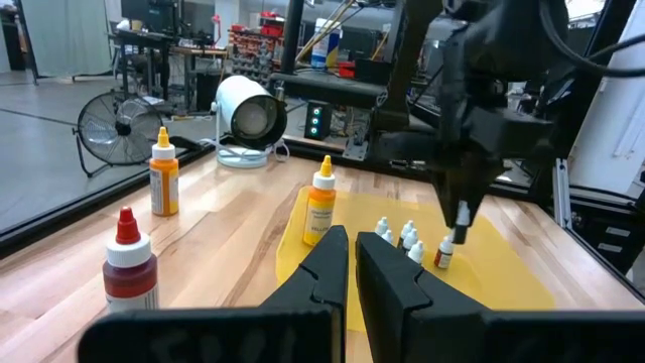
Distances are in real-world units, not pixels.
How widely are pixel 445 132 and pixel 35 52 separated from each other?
4.820 meters

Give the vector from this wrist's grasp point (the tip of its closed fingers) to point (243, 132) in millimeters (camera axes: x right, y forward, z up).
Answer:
(-174, 543, 123)

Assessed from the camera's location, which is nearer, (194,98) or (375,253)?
(375,253)

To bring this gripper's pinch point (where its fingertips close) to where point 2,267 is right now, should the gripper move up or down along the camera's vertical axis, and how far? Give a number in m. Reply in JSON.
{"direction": "down", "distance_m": 0.064}

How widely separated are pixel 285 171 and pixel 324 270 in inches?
22.53

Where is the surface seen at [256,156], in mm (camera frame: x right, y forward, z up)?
(-139, 660, 56)

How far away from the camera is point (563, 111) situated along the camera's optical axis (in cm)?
64.5

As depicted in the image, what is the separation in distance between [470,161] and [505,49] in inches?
4.48

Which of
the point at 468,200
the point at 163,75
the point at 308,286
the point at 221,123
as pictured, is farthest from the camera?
the point at 163,75

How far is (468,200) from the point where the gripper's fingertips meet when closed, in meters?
0.280

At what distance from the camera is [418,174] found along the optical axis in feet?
2.373

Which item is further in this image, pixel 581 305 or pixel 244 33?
pixel 244 33

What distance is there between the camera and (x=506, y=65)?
0.263 metres

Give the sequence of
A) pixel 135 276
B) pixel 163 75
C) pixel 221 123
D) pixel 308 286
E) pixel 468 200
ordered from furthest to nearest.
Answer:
pixel 163 75 → pixel 221 123 → pixel 468 200 → pixel 135 276 → pixel 308 286

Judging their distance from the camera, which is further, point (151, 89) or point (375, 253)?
point (151, 89)

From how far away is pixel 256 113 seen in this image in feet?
2.158

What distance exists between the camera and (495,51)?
262mm

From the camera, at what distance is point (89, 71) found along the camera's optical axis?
377.1 cm

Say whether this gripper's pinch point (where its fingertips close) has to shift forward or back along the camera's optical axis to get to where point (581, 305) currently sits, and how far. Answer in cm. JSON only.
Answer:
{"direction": "forward", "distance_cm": 29.2}

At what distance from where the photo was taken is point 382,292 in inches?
2.91

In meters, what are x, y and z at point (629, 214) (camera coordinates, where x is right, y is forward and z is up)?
(0.641, 0.681, -0.062)

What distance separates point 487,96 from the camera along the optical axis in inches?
11.86

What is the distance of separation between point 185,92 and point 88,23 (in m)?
1.402

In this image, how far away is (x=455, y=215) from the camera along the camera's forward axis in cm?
36.3

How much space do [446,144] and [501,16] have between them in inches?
4.71

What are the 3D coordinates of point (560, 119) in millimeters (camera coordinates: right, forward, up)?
(474, 650, 131)

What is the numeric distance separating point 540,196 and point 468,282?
1.479 ft
